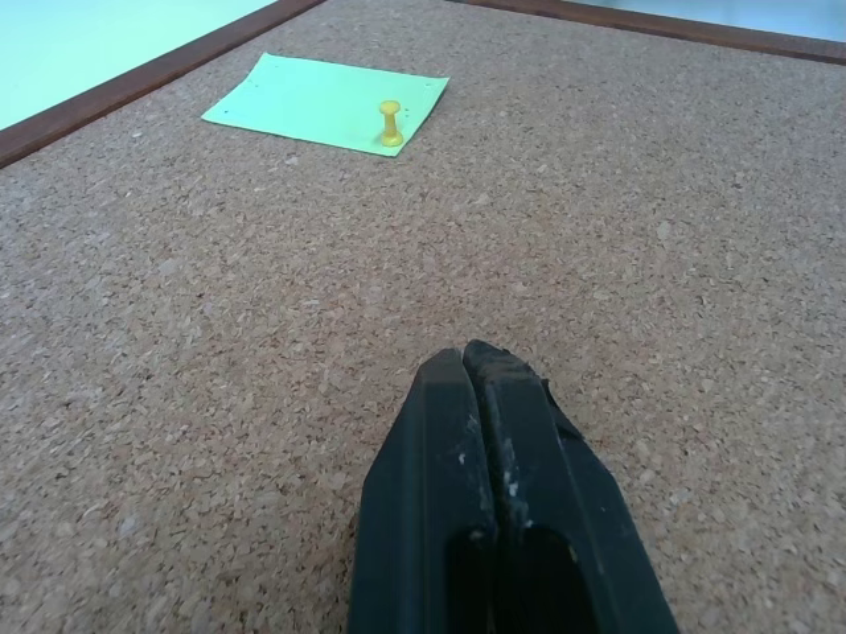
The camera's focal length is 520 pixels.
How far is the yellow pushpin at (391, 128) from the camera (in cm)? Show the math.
Physical size ≈ 1.4 cm
Edges: (390, 100), (392, 146)
Size in pixels = √((392 − 390)² + (146 − 100)²) = 46 px
Depth = focal length × physical size ÷ size in pixels = 520 × 1.4 ÷ 46 = 15.8 cm
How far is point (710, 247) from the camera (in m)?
0.135
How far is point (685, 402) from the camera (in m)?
0.104
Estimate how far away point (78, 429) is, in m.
0.100
